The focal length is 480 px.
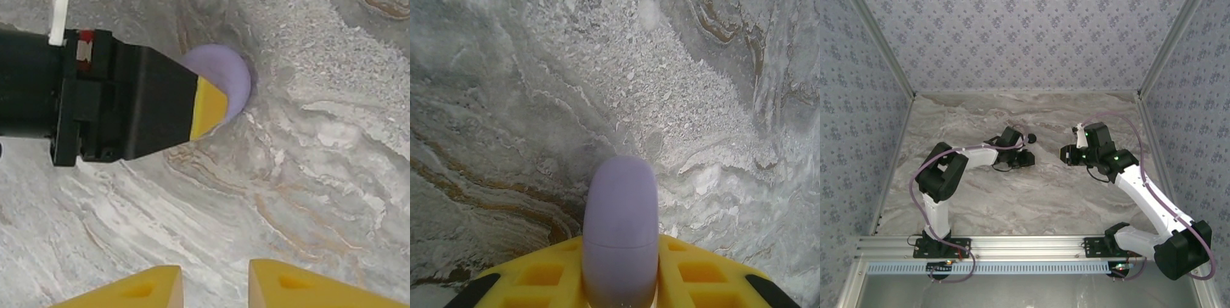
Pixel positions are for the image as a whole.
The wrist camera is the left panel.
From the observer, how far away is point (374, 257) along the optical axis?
26.0cm

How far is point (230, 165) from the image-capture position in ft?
1.001

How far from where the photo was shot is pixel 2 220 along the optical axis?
0.394 m

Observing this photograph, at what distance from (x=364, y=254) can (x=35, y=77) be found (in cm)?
19.3

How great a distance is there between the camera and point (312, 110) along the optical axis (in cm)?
28.4

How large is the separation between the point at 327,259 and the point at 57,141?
0.159 m

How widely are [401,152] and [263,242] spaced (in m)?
0.095

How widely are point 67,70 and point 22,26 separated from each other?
9.20 inches

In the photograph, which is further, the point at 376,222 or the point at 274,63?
the point at 274,63

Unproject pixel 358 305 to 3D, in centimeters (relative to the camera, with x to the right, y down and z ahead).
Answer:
(2.3, 2.3, 7.4)

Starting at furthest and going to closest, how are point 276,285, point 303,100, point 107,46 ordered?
point 303,100 → point 107,46 → point 276,285

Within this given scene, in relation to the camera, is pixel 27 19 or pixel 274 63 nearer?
pixel 274 63

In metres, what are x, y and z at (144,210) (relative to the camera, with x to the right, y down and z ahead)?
(-0.042, 0.038, 0.332)

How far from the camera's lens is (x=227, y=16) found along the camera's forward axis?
0.318 m

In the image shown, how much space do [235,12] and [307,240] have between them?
0.155m

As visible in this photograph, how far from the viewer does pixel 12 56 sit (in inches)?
8.68

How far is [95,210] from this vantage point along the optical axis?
351mm

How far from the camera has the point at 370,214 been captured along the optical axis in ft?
0.863

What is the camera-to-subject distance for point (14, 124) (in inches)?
9.14

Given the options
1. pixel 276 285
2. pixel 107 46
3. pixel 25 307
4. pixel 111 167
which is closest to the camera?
pixel 276 285

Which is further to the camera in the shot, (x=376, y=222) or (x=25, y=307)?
(x=25, y=307)

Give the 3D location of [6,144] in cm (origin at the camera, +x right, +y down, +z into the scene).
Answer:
(-16.7, -0.9, 40.3)

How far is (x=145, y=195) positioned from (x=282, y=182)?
0.099 metres
